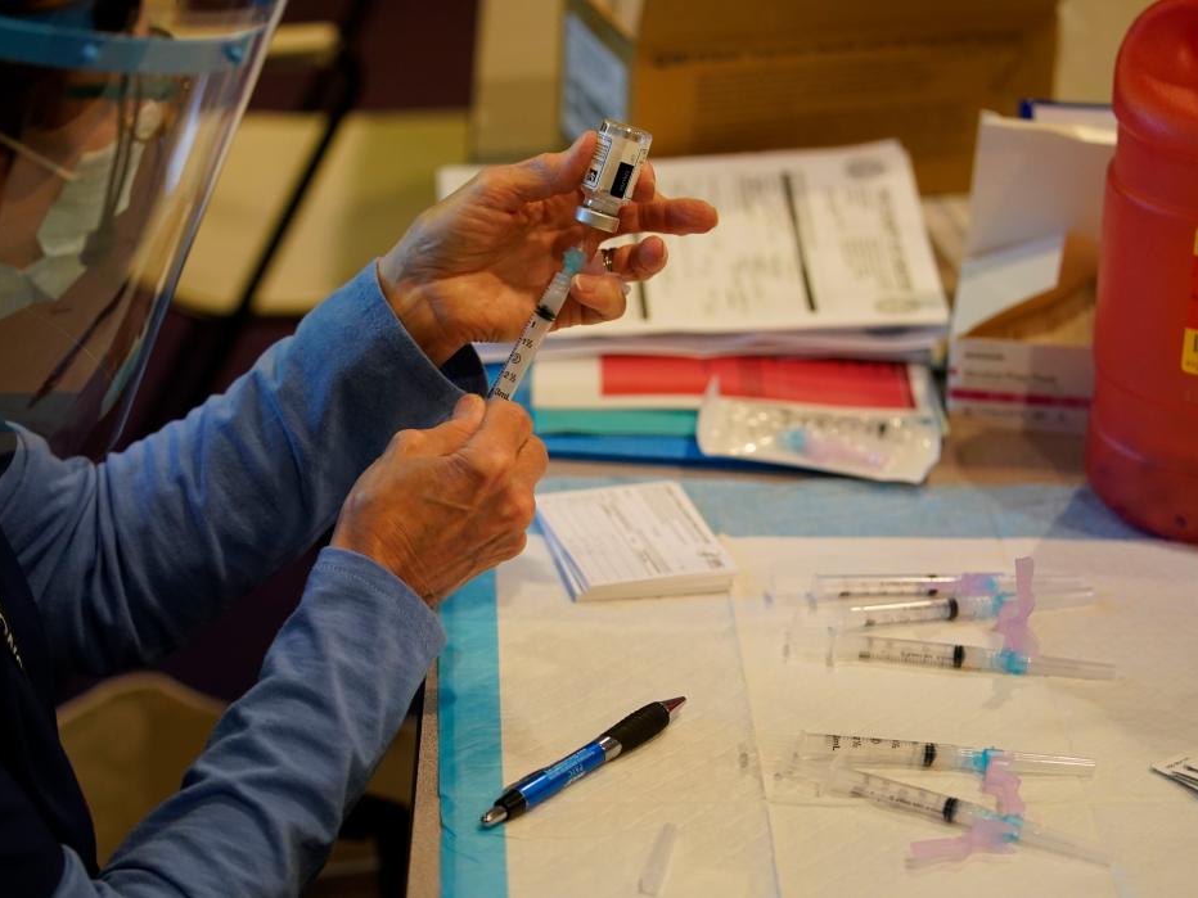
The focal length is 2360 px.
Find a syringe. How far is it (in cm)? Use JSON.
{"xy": [932, 754], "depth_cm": 115.4}
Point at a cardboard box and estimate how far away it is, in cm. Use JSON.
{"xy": [1031, 276], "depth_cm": 144.8}
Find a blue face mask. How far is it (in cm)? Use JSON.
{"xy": [53, 239], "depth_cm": 105.0}
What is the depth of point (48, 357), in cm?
110.2
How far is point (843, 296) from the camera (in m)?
1.50
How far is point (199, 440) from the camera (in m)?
1.29
